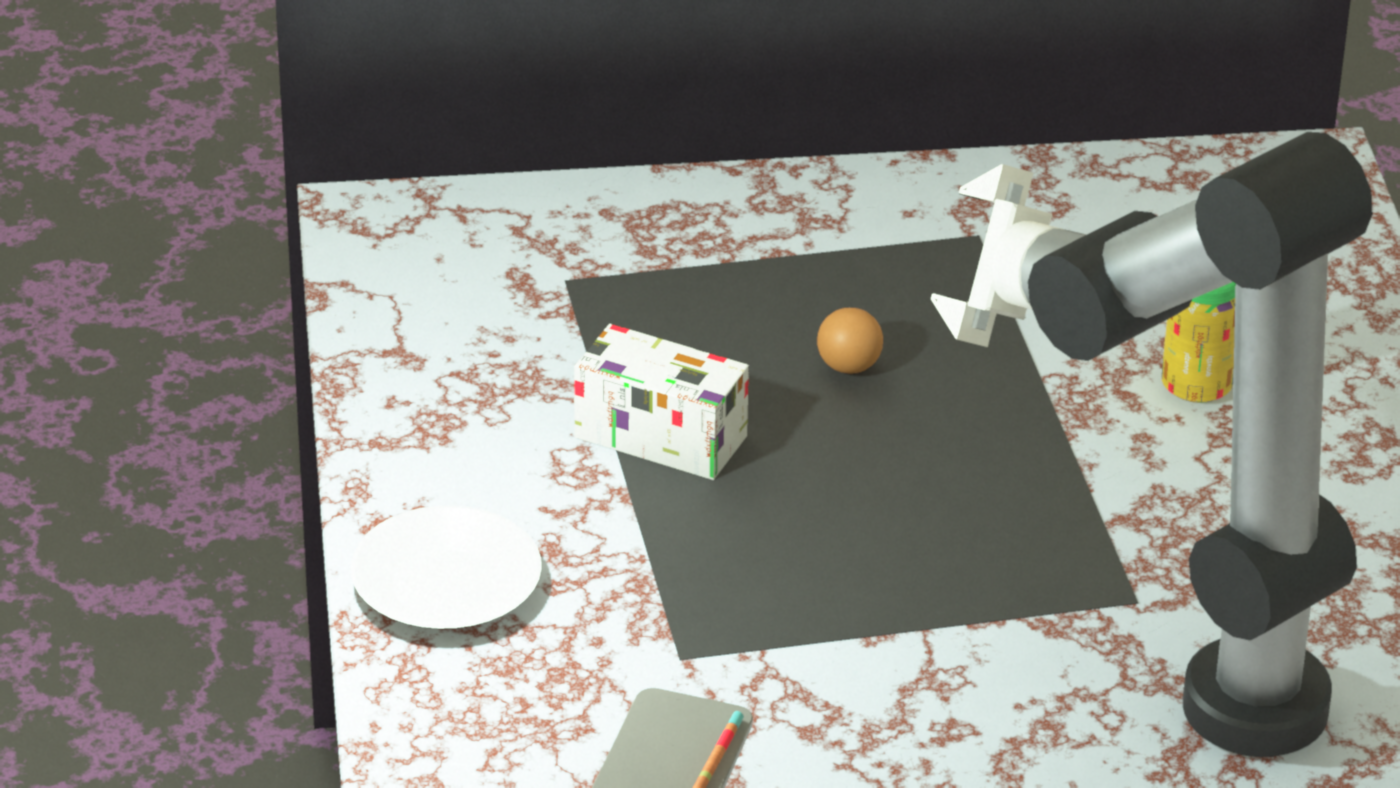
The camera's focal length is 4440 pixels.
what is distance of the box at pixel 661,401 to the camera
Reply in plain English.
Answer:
Roughly 3.7 m.
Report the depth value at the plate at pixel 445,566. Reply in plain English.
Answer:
3.6 m.
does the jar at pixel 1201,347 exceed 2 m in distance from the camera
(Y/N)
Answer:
Y
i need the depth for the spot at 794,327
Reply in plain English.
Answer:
Roughly 3.9 m.
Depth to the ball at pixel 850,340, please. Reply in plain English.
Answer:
3.8 m or so.
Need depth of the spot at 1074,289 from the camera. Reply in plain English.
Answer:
Around 3.4 m.
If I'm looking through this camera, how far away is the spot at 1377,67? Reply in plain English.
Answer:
About 5.6 m from the camera.
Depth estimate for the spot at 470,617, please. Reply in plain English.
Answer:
The spot at 470,617 sits about 3.6 m away.
